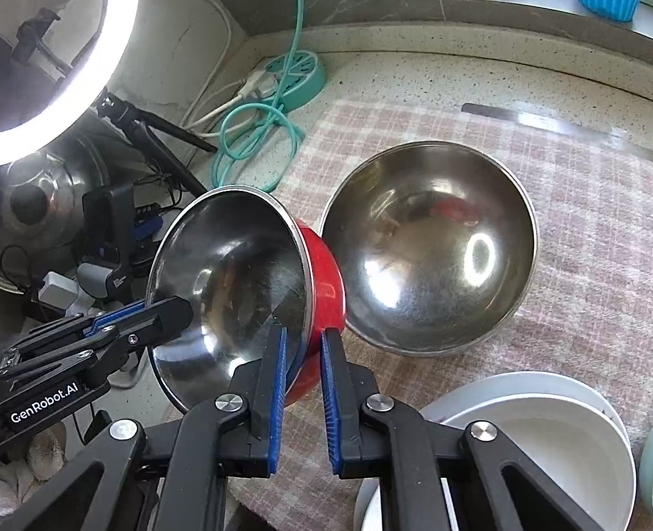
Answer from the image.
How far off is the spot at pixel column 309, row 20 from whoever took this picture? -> About 43.2 cm.
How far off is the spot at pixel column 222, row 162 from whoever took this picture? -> About 46.1 cm.
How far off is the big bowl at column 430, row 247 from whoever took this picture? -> About 23.0 cm.
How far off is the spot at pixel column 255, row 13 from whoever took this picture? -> About 44.7 cm.
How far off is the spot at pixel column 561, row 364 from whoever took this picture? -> About 20.2 cm.
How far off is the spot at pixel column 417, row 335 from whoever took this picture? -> About 20.2 cm.
